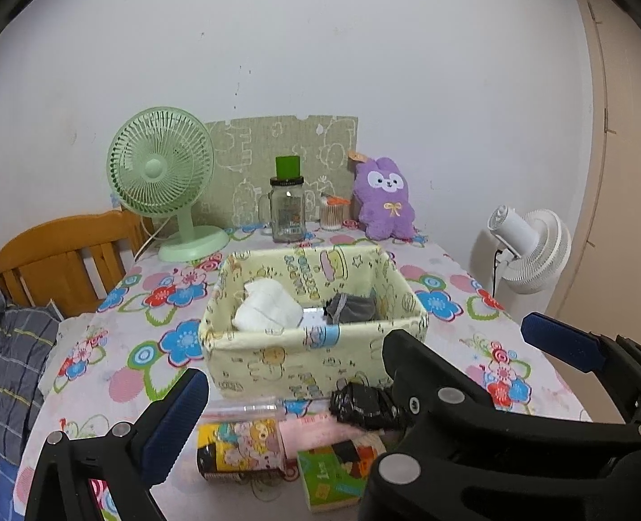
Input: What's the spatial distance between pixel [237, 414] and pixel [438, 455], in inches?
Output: Pixel [237, 414] and pixel [438, 455] are 8.5 inches apart.
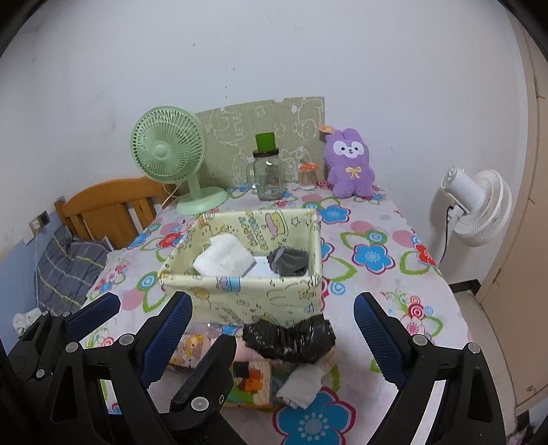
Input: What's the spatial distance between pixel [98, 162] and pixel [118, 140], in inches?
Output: Pixel [98, 162] and pixel [118, 140] are 7.2 inches apart.
